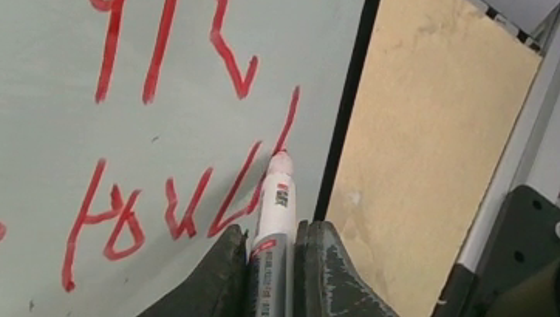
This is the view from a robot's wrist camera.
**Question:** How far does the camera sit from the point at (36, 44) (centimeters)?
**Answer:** Somewhere near 14.9 cm.

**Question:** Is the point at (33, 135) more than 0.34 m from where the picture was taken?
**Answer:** No.

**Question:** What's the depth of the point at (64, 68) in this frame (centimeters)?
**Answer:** It's roughly 15.6 cm from the lens.

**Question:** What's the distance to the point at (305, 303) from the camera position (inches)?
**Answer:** About 3.9 in.

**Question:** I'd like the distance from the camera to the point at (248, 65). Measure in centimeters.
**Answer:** About 18.8 cm.

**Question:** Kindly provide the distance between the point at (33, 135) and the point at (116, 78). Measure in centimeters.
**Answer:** I get 2.4 cm.

